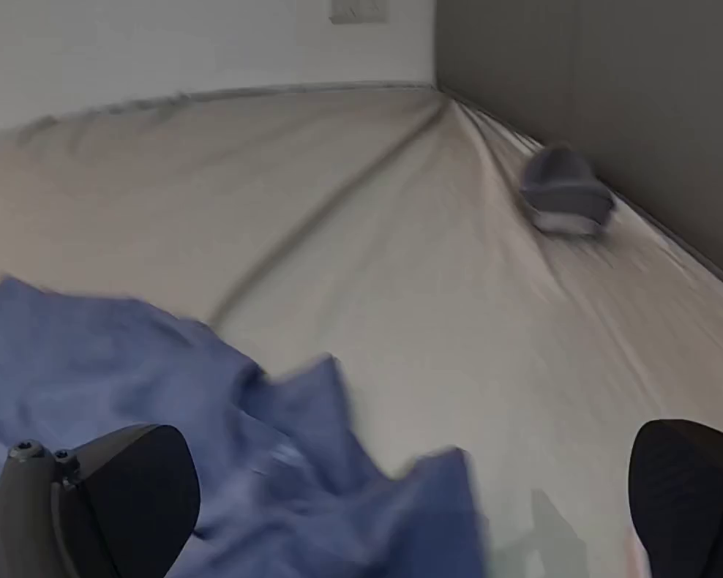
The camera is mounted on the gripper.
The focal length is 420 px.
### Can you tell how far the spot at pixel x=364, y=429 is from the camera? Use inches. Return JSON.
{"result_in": 11.3}

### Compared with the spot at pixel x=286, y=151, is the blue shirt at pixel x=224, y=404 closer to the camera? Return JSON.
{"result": true}

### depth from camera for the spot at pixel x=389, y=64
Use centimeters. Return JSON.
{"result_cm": 120.2}

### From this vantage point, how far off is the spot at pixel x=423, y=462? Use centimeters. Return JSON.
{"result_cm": 24.9}

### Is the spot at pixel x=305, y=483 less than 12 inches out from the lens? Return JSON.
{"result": true}

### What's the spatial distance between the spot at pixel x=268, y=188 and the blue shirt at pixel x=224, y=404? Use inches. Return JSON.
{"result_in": 15.3}

